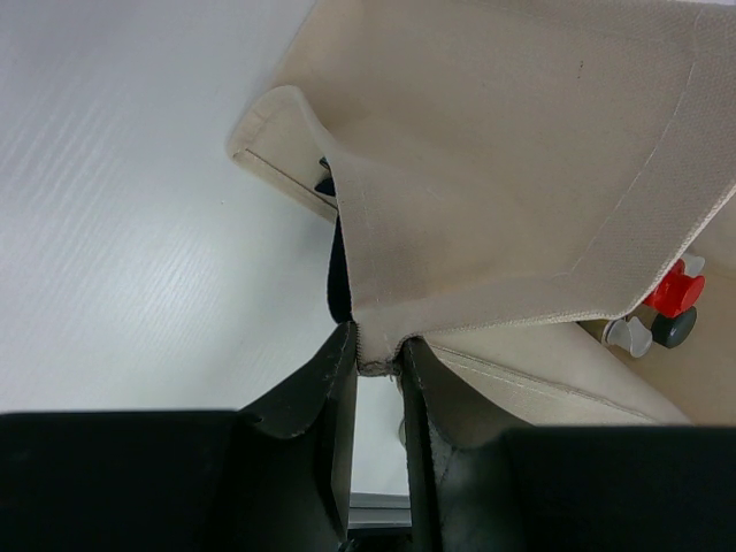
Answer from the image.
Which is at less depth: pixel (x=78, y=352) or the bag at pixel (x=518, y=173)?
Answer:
the bag at pixel (x=518, y=173)
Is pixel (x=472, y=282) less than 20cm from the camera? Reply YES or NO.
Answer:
YES
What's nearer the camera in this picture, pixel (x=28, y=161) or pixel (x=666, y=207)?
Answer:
pixel (x=666, y=207)
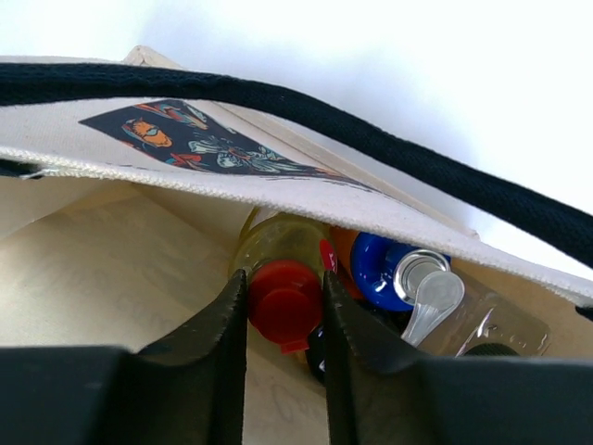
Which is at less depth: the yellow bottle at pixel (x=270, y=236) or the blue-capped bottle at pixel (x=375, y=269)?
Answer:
the yellow bottle
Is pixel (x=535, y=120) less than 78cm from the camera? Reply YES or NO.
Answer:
YES
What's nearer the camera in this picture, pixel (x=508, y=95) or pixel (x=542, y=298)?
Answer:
pixel (x=542, y=298)
